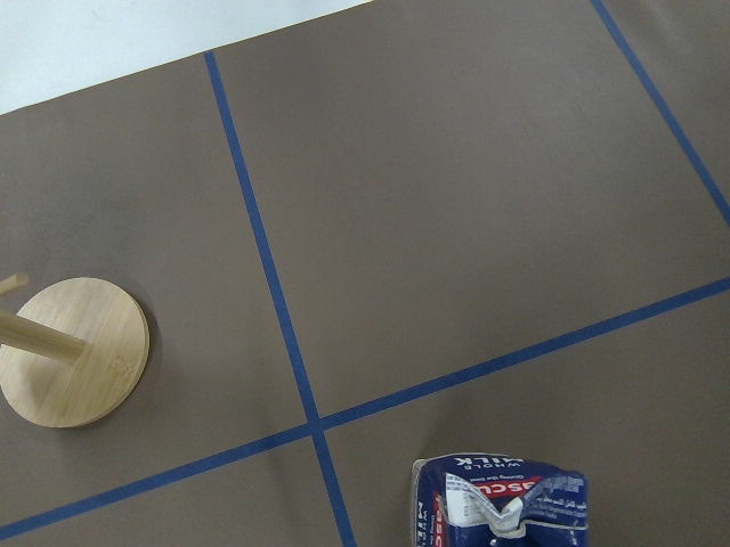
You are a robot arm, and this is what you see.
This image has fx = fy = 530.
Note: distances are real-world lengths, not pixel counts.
Can you estimate how far the point at (38,501) is from the point at (140,274)? Reply in plain English.
Answer: Best guess: 20.2cm.
In this picture, how far from the camera is the point at (665,199)? Reply in plain English.
Answer: Somewhere near 47.8cm.
In this picture, how far from the camera is the point at (38,501)? Reply in plain English.
Answer: Approximately 42.4cm.
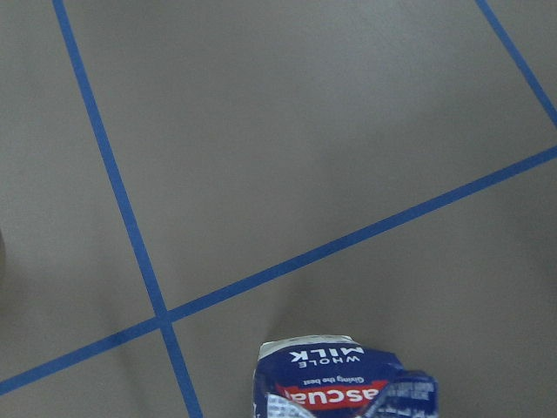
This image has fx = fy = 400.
Can you estimate how far the point at (309,197) is from the point at (389,28)? Reply in plain English.
Answer: Best guess: 19.5cm.
In this picture, how far from the camera is the point at (140,167)? Reply in plain English.
Answer: Somewhere near 36.6cm.
In this picture, how far from the camera is the point at (389,28)? Reply in plain English.
Answer: Approximately 40.4cm.
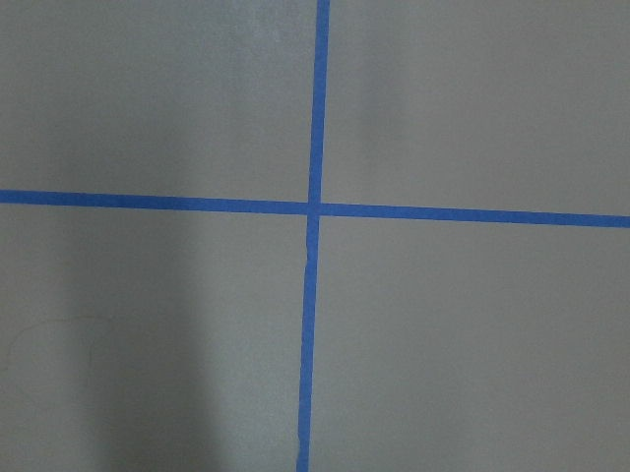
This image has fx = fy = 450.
Can you estimate how far the point at (224,158) is from the point at (23,244)? Reply in plain English.
Answer: Best guess: 16.3cm.
In this picture, how far from the camera is the point at (182,271)? Reply in plain English.
Answer: Somewhere near 35.4cm.
In this picture, how far from the camera is the point at (275,291)? Reply in plain English.
Answer: Approximately 36.3cm.
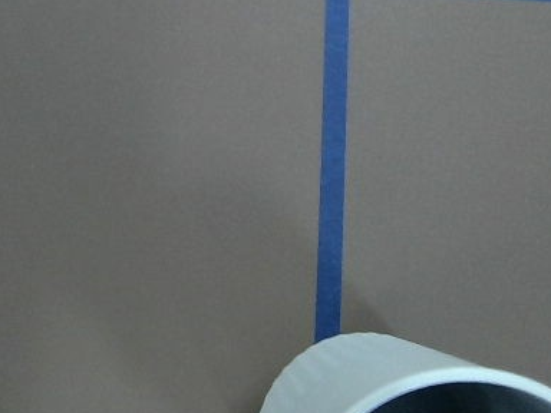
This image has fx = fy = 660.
Can you estimate how far the point at (109,349) is from the point at (491,177)? Reply in plain English.
Answer: Best guess: 16.7cm.
In this picture, how far from the camera is the point at (17,135)? Reply in plain English.
Answer: Somewhere near 24.8cm.
In this picture, how far from the camera is the point at (145,118)? Reply in plain English.
Answer: Approximately 25.6cm.
